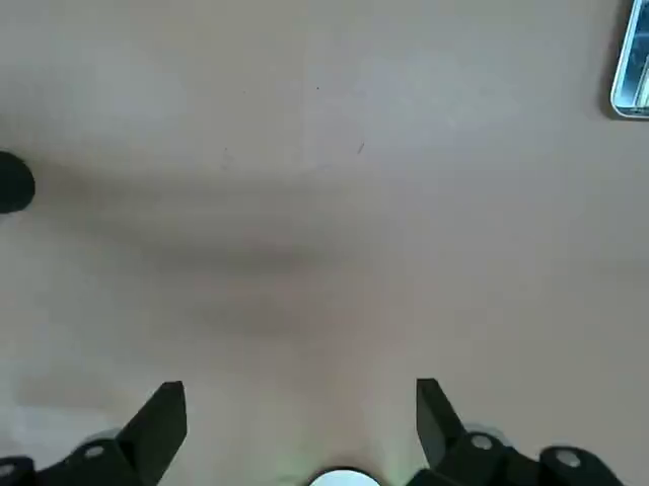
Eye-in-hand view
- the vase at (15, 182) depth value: 56.2 cm
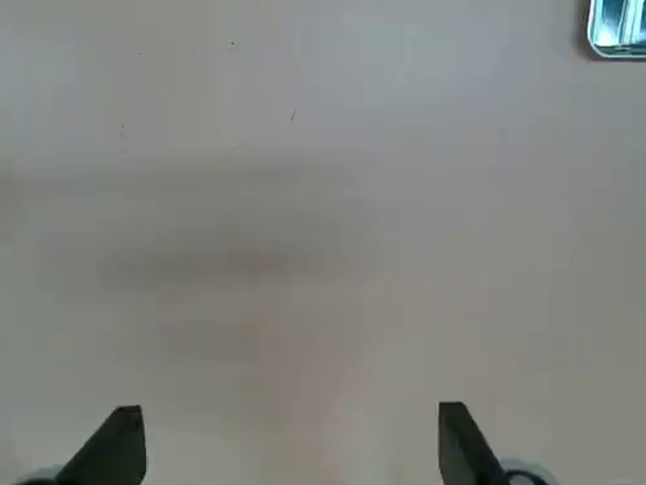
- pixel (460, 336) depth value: 61.9 cm
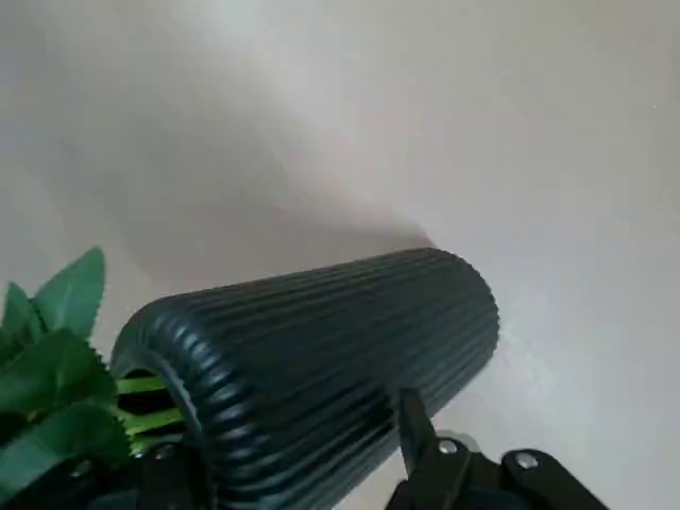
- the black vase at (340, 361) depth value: 13.1 cm
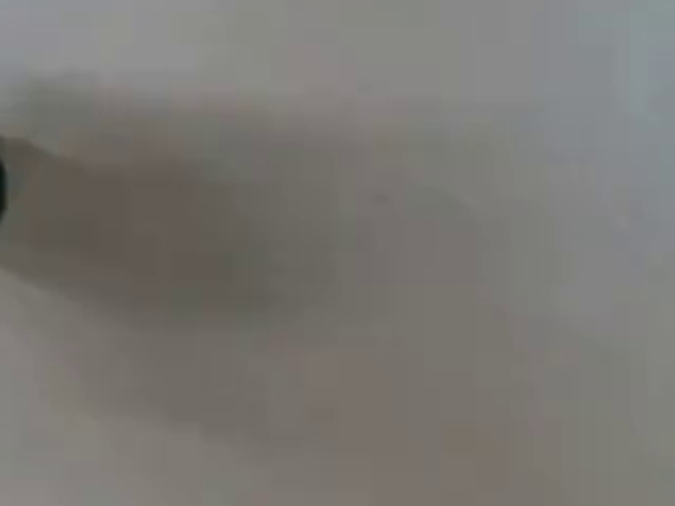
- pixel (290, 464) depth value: 55.5 cm
